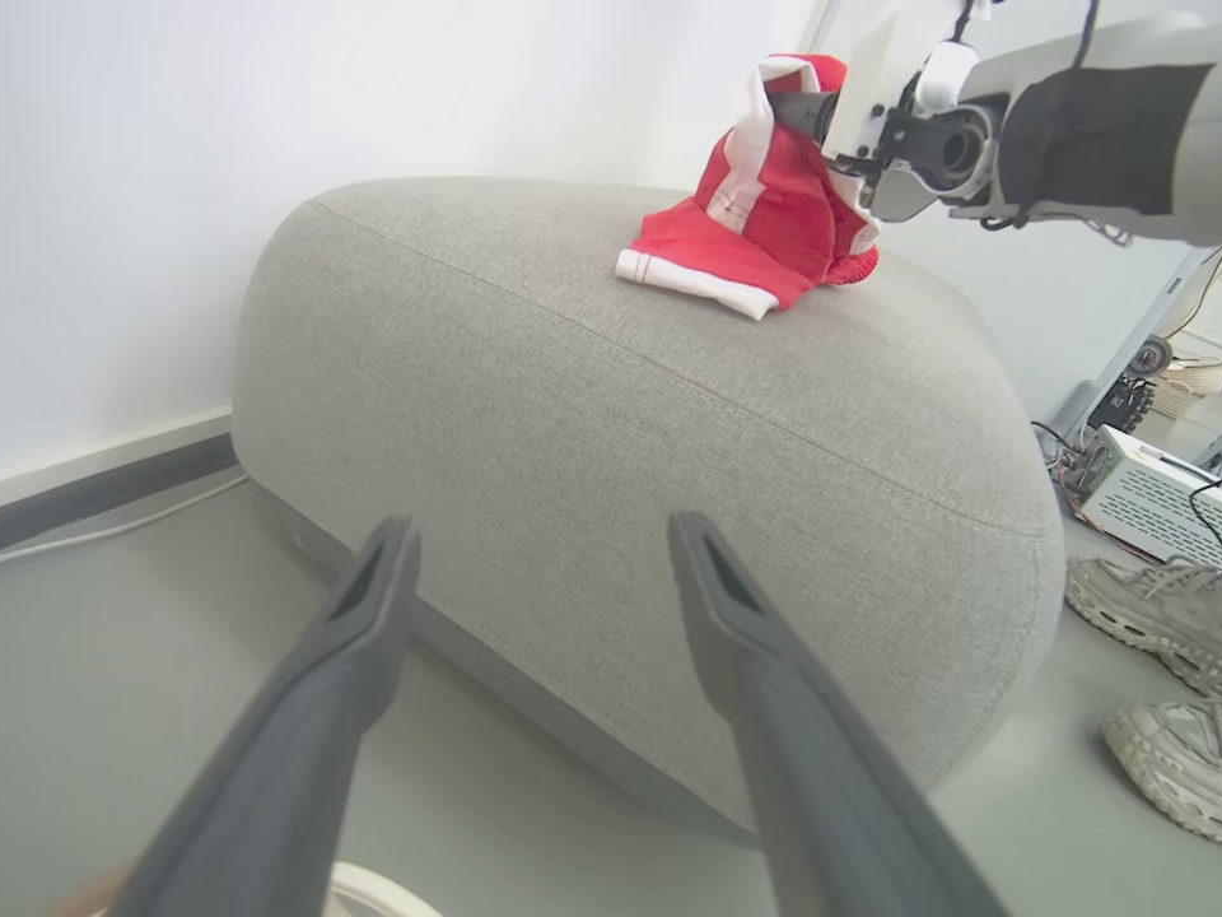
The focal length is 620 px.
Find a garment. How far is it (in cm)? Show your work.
Location: (766, 237)
Endpoints: (711, 154), (869, 273)
Size in the image = √((869 - 711)² + (273 - 154)²) = 198 px
Real size ≈ 13.4 cm
Depth = focal length × real size / size in the image = 620 × 13.4 / 198 = 42.0 cm
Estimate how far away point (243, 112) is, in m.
0.510
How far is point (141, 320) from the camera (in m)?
0.537
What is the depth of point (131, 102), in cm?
43.7
